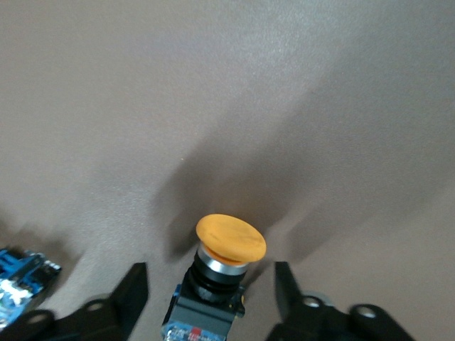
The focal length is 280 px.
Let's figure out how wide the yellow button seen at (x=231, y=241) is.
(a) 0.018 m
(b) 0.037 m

b

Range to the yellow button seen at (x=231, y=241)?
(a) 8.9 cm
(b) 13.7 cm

b

